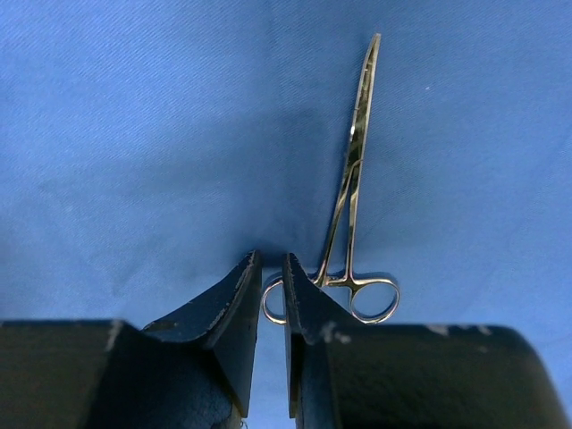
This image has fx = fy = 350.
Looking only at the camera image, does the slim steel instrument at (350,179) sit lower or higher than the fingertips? Higher.
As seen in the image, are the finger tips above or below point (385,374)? Above.
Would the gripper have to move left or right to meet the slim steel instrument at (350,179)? Right.
